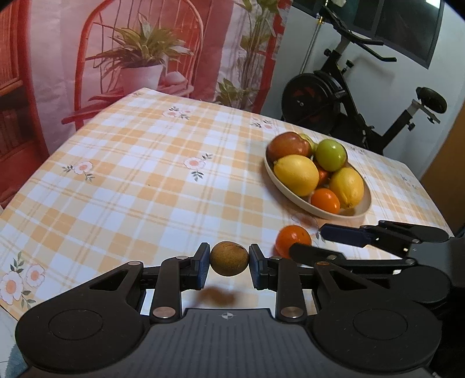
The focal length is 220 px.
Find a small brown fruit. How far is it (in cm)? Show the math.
Location: (228, 256)
Edge pixels: (225, 276), (232, 241)
Apparent size = √((232 - 225)² + (276 - 241)²) = 36 px
Actual size ≈ 2.4 cm
Distance = focal length × actual size / apparent size = 220 × 2.4 / 36 = 14.7 cm
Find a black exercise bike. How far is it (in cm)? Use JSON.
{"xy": [312, 100], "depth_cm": 127.3}
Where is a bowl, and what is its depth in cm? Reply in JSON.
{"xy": [357, 214], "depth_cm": 28.2}
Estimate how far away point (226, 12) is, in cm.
55.8
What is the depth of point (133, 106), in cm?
42.8
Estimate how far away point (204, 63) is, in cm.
67.1
